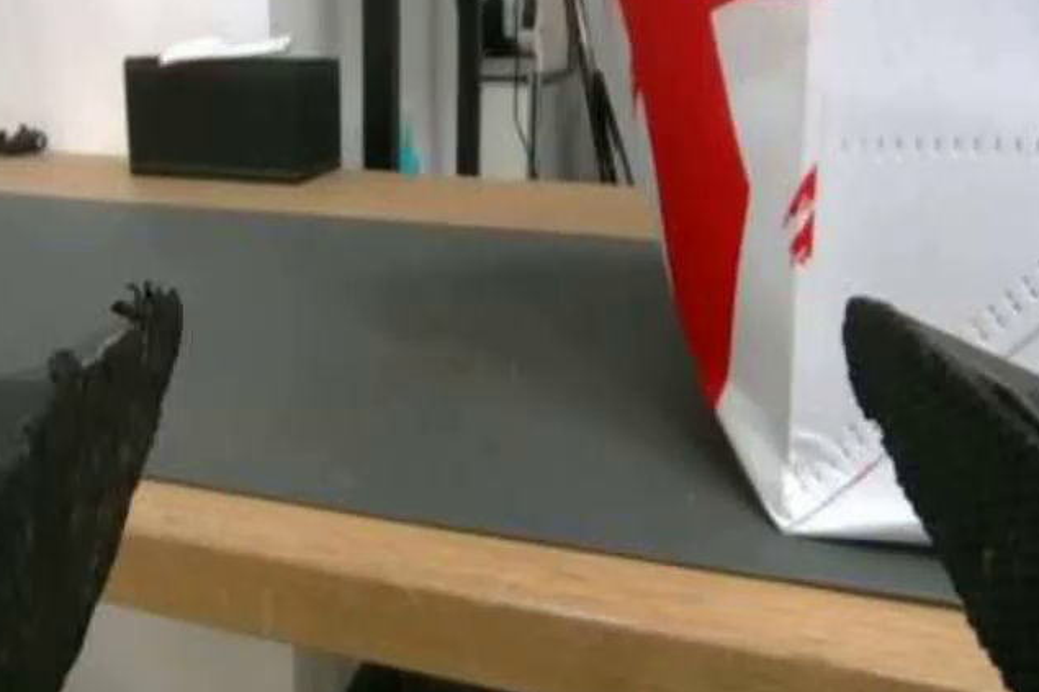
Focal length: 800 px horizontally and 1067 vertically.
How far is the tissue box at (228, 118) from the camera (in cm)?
85.7
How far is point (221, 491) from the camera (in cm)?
29.7
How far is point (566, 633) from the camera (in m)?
0.246
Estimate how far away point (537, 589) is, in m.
0.253
